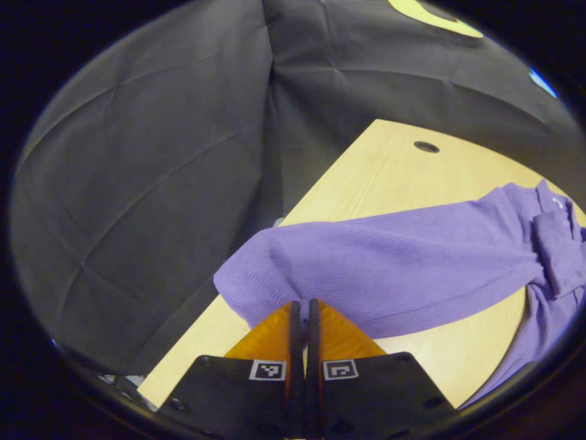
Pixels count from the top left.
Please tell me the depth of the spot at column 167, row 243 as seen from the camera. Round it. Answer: Approx. 54 cm.
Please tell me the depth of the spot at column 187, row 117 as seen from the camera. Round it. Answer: Approx. 46 cm.
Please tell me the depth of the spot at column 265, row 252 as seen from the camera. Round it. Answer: Approx. 18 cm.
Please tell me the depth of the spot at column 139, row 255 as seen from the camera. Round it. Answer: Approx. 45 cm.
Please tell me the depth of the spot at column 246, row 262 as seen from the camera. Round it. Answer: Approx. 17 cm.
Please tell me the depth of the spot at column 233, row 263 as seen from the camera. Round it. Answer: Approx. 17 cm.
